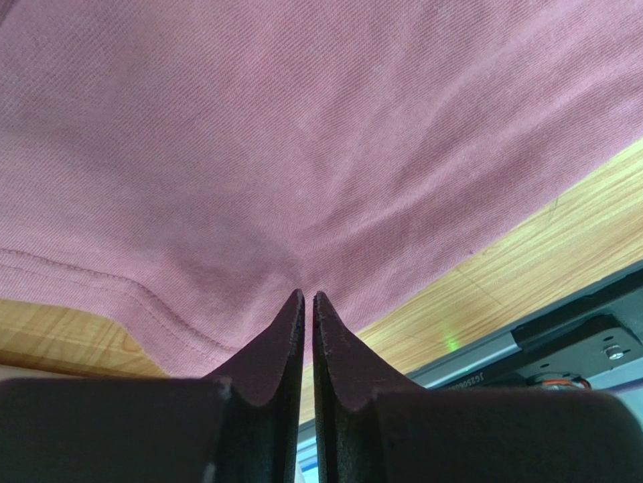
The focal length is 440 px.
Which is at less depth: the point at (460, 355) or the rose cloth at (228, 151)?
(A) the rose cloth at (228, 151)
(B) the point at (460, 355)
(A) the rose cloth at (228, 151)
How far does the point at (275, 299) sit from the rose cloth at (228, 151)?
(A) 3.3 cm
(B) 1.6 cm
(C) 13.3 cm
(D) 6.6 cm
(D) 6.6 cm
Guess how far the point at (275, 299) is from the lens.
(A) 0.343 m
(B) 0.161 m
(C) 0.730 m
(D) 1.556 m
(B) 0.161 m
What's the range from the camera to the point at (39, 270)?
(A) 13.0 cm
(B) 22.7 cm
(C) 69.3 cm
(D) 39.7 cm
(A) 13.0 cm
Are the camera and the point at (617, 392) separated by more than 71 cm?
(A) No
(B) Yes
(A) No
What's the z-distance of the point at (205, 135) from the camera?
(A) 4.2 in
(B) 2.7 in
(A) 4.2 in
